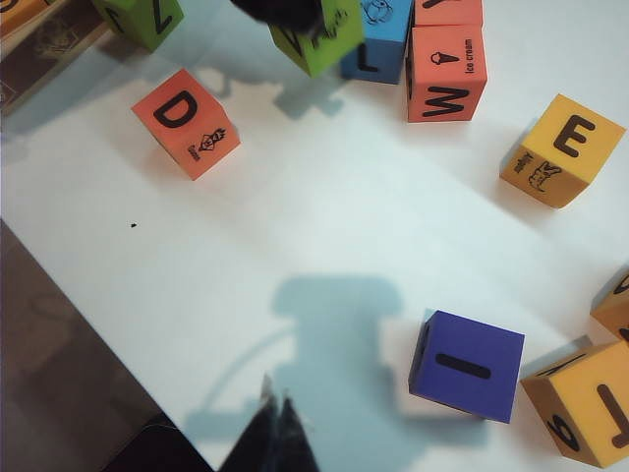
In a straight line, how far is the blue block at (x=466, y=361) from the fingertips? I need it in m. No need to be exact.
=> Around 0.19 m
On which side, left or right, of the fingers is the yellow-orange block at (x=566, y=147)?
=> Right
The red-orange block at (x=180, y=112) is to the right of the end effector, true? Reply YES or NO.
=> NO
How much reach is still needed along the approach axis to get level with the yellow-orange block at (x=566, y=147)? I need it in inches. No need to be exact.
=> Around 9 in
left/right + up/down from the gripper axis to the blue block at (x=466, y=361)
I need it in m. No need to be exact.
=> Right: 0.09 m; down: 0.12 m
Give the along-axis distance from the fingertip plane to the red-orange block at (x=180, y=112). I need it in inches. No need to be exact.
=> Around 10 in
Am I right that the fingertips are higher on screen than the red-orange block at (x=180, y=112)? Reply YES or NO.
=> NO
